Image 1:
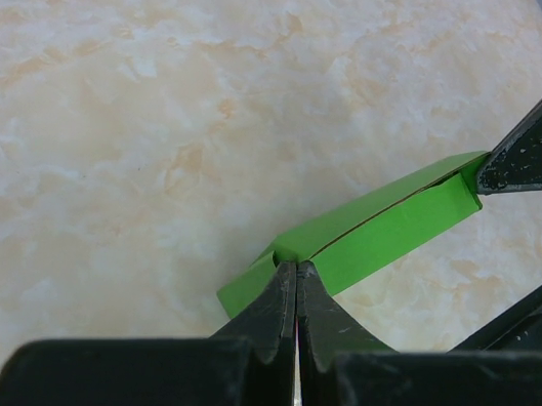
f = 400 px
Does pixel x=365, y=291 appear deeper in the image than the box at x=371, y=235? Yes.
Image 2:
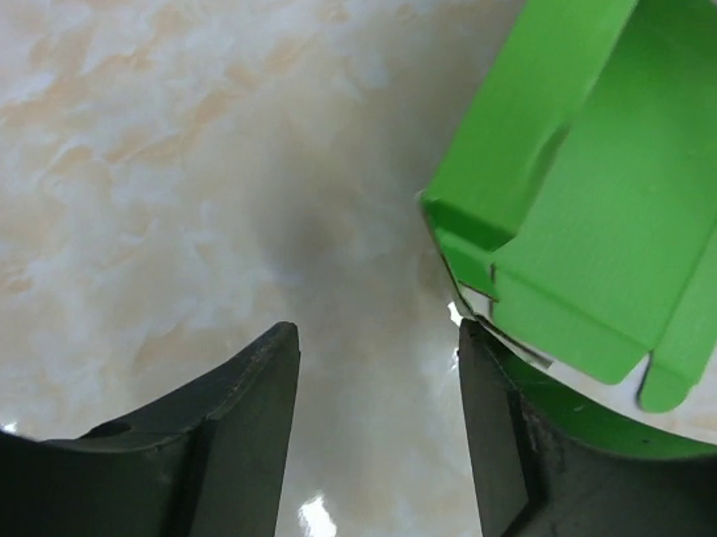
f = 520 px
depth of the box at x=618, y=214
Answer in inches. It's 8.3in away.
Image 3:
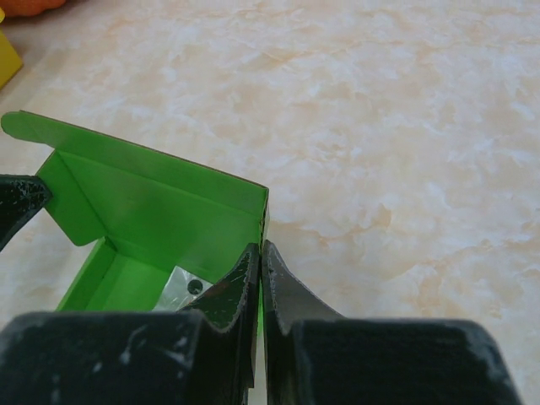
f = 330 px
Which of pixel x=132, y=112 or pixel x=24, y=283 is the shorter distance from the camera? Pixel x=24, y=283.
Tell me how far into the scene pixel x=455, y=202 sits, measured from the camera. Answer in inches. About 10.4in.
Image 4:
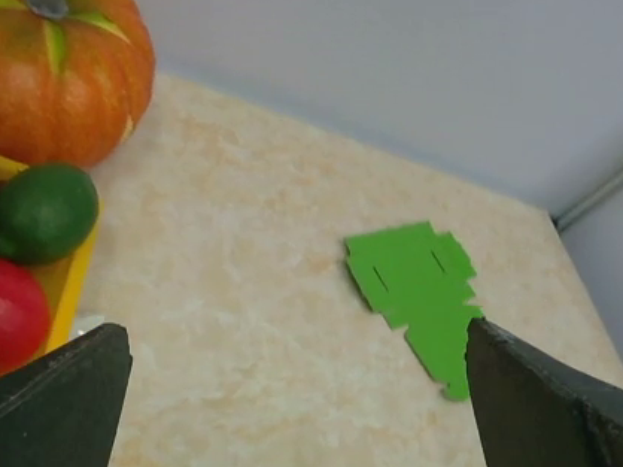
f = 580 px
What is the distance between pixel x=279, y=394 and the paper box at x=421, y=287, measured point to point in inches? 10.9in or so.
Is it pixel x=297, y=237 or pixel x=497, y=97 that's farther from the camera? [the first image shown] The more distant is pixel x=497, y=97.
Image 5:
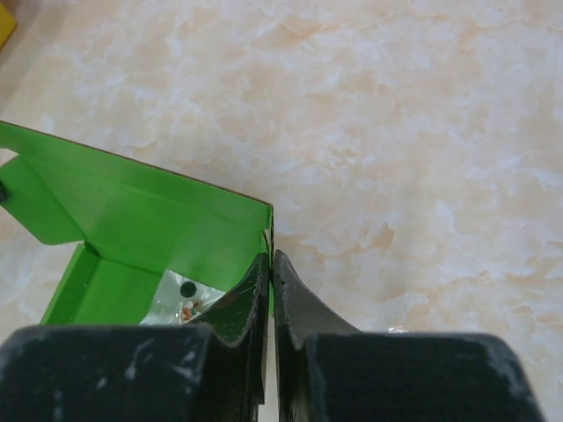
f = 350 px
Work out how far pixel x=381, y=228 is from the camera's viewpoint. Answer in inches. About 10.5in.
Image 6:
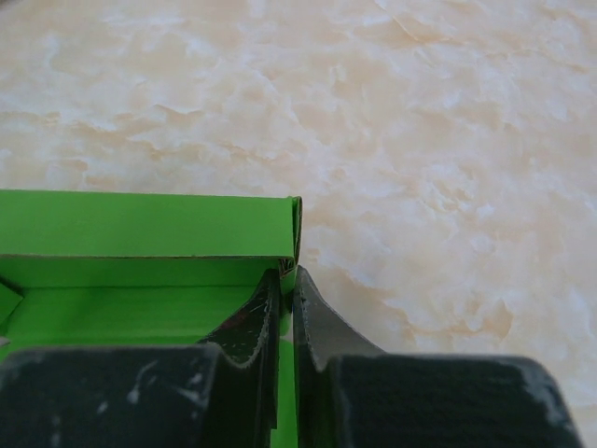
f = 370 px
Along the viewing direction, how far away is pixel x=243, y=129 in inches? 8.6in from the camera.
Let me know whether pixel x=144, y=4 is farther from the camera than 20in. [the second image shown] No.
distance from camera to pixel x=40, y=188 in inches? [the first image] Maybe 8.2in.
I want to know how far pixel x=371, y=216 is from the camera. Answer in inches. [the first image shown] The depth is 6.7in.
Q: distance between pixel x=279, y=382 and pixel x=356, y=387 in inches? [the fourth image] About 3.5in apart.
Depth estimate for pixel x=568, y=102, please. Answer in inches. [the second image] 4.6in.
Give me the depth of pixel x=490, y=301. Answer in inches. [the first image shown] 11.6in from the camera.
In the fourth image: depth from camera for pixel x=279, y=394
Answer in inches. That's 20.7in.
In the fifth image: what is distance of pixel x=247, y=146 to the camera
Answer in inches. Depth: 11.5in.
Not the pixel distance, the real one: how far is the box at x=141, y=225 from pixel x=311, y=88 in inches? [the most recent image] About 6.6in, straight-line.
